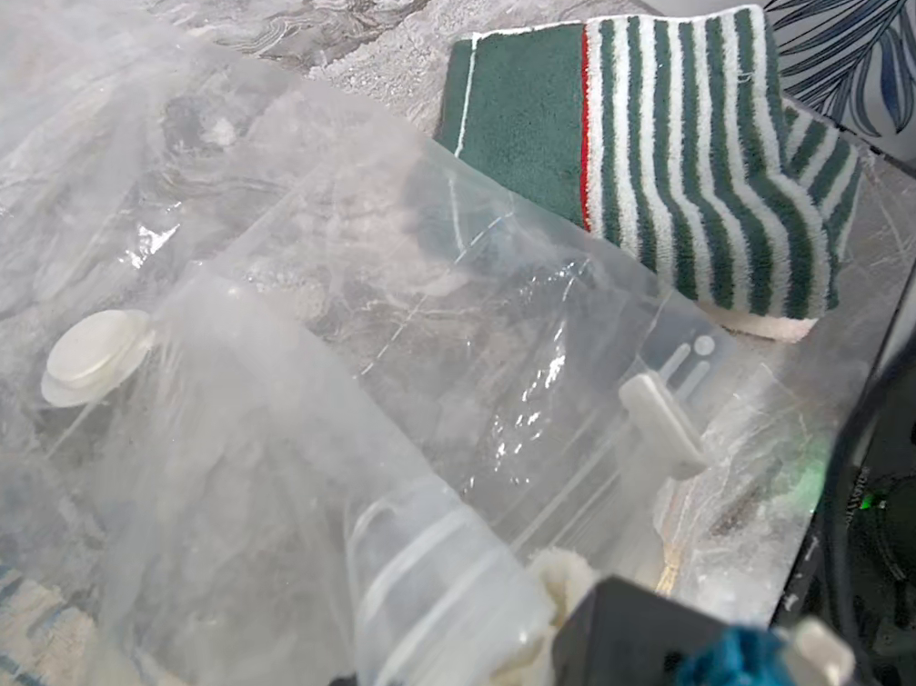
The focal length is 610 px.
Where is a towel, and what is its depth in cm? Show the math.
Pixel: (627, 118)
Opposite edges: (524, 29), (845, 232)
Size in the image = √((845 - 524)² + (232 - 29)²) = 380 px
True size ≈ 22.3 cm
Depth = focal length · true size / size in the image = 610 · 22.3 / 380 = 35.8 cm
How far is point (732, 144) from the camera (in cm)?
33.8
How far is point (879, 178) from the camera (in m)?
0.425
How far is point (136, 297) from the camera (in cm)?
33.5
